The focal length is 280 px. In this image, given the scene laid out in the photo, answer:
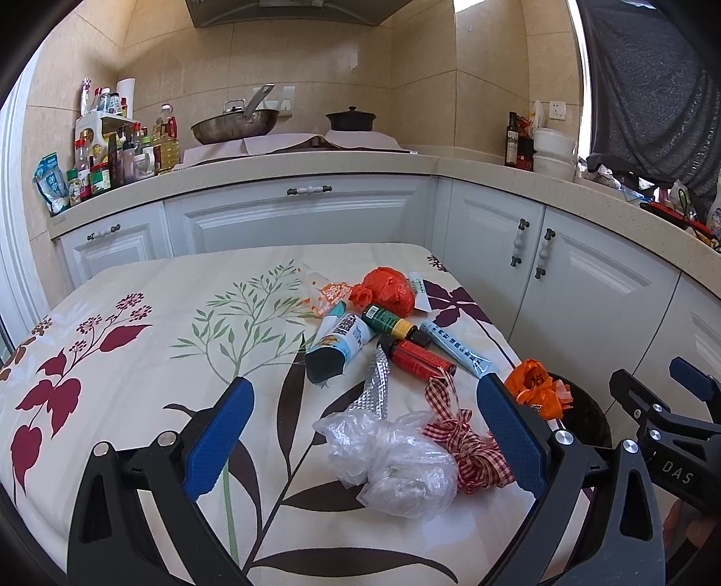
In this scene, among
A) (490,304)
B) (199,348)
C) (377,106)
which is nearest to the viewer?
(199,348)

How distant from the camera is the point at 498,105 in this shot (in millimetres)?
803

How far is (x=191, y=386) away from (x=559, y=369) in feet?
2.31

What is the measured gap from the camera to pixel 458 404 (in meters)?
0.20

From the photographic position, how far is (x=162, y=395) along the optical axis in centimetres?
18.6

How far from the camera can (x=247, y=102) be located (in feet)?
2.84

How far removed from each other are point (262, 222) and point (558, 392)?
2.353 feet

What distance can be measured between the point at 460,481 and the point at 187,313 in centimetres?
34.2

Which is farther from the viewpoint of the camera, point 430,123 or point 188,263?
point 430,123

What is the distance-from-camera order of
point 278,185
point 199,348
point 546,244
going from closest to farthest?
point 199,348, point 546,244, point 278,185

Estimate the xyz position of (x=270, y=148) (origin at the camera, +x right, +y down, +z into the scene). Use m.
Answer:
(-0.254, -0.418, 0.634)

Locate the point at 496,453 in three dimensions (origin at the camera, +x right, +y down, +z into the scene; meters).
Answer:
(0.075, 0.086, 0.127)

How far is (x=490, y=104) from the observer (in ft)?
2.60

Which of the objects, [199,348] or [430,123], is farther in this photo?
[430,123]

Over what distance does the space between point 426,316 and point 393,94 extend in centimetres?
130.3

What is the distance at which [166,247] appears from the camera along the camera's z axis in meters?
0.59

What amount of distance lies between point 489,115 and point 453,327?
100.2 centimetres

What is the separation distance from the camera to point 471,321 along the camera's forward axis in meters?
0.30

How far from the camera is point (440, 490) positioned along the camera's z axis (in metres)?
0.12

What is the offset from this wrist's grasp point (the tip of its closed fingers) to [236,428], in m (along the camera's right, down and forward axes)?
(-0.050, 0.015, -0.038)

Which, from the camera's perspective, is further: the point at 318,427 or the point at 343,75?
the point at 343,75

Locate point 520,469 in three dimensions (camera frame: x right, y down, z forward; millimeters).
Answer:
(51, 55, 68)

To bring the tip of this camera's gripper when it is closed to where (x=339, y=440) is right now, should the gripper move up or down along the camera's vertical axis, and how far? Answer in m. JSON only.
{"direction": "down", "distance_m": 0.034}

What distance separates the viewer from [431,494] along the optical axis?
0.11 metres

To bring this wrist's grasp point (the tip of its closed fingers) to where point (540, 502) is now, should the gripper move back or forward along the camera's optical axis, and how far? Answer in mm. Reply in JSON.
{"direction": "back", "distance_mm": 86}

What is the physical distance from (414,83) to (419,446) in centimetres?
131.7

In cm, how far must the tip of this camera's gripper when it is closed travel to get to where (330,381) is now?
10.1
